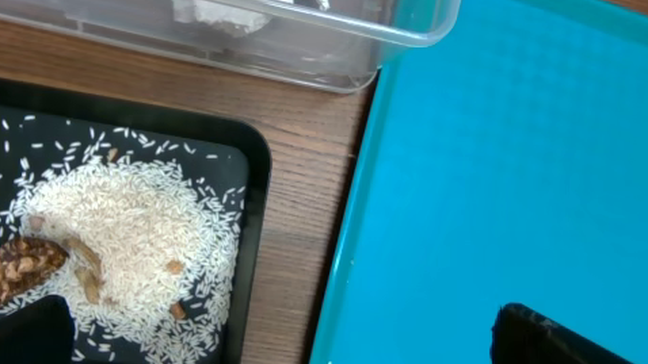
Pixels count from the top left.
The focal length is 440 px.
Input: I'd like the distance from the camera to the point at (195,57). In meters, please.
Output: Approximately 0.285 meters
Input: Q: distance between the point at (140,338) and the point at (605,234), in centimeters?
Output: Approximately 34.2 centimeters
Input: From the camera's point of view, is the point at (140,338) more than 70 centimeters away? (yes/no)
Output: No
